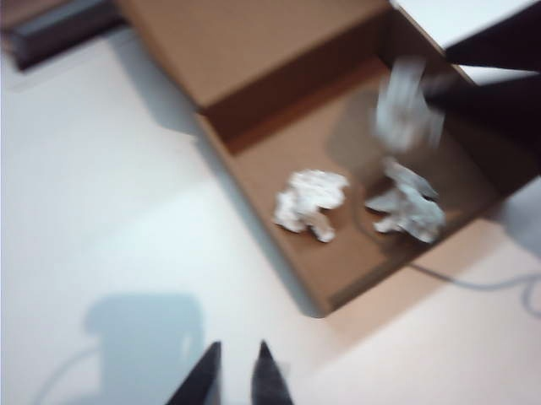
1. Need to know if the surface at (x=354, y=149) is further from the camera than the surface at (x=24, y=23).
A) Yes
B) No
B) No
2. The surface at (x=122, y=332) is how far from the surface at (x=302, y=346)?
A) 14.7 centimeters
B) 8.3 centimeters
A) 14.7 centimeters
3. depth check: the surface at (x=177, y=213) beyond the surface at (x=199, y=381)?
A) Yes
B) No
A) Yes
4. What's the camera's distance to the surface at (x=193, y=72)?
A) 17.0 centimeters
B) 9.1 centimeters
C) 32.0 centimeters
C) 32.0 centimeters
